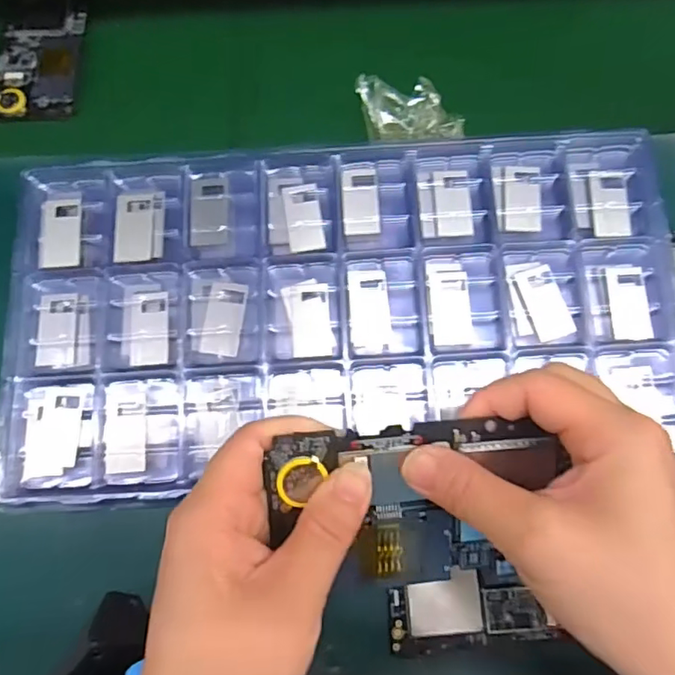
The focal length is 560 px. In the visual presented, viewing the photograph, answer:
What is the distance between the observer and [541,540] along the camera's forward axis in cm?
18.1

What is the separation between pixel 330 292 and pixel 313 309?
1.4 cm

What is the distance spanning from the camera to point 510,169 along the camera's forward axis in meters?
0.344

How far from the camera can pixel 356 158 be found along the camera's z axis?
1.129 ft

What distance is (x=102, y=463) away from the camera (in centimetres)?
31.5

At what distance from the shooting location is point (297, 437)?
0.214 metres

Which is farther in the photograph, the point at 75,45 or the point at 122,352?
the point at 75,45

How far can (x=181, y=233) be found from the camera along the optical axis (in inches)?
13.24

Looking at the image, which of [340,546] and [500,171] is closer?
[340,546]

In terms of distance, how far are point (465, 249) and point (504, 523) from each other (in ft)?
0.615

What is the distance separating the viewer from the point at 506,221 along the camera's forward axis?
336mm

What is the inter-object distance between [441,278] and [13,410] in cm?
25.5

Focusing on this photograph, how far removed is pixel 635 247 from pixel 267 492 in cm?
26.3

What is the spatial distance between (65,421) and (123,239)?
0.368 feet

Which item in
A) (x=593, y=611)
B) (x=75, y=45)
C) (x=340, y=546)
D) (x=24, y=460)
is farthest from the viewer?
(x=75, y=45)

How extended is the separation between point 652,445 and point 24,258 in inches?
13.42

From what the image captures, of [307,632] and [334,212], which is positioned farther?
[334,212]

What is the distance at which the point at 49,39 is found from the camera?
43.3cm

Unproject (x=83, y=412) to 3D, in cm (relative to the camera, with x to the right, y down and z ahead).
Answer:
(-14.3, 4.2, 31.9)

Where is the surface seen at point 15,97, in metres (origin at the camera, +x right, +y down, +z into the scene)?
(-0.242, -0.181, 0.422)

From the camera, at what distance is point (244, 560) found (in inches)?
7.73

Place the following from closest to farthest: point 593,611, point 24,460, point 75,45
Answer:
1. point 593,611
2. point 24,460
3. point 75,45

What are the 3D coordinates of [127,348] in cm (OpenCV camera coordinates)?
(-12.3, 0.6, 33.0)
